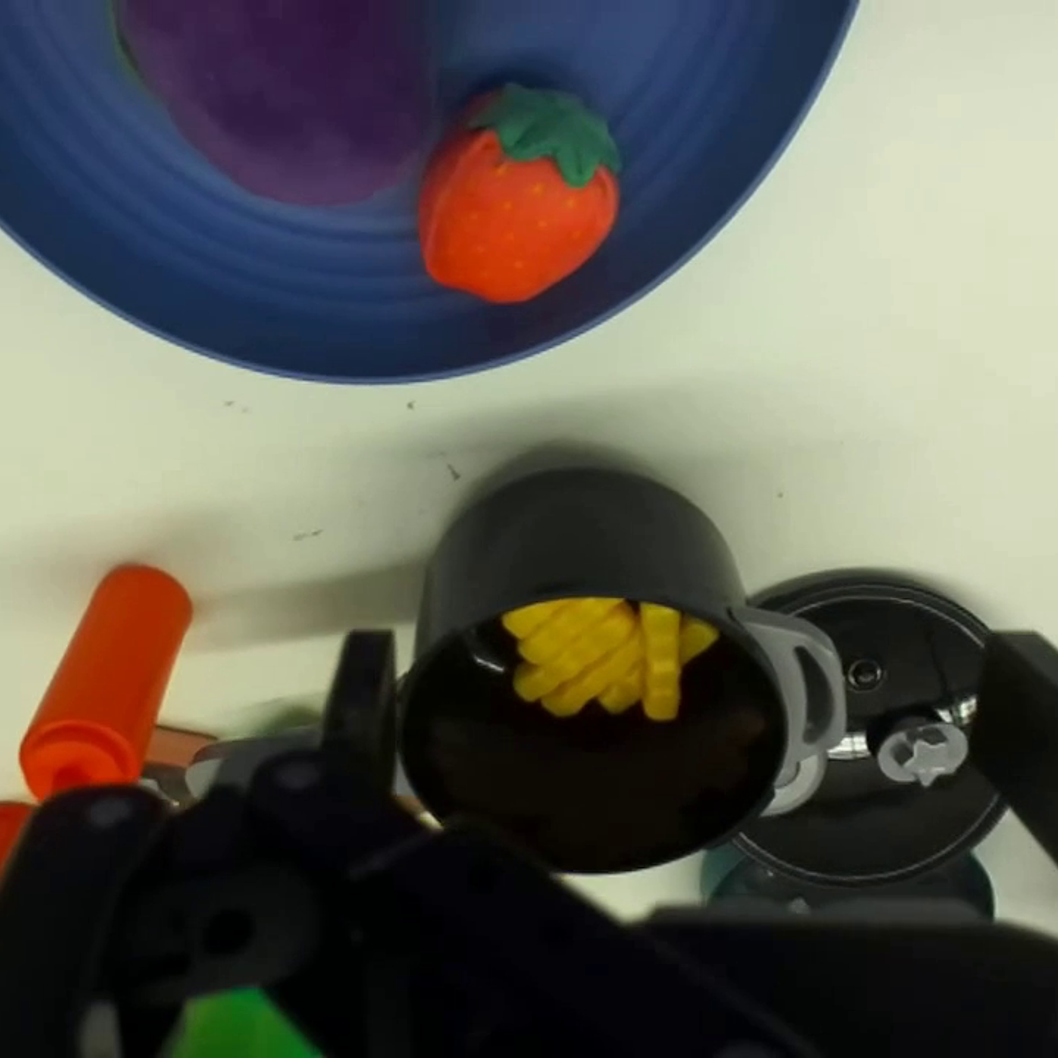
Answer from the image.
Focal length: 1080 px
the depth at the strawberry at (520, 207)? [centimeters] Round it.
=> 27 centimeters
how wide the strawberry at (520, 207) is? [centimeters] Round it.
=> 5 centimeters
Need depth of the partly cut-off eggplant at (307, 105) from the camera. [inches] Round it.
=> 12 inches
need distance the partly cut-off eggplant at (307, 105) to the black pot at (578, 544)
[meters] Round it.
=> 0.14 meters
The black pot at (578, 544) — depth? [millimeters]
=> 308 millimeters
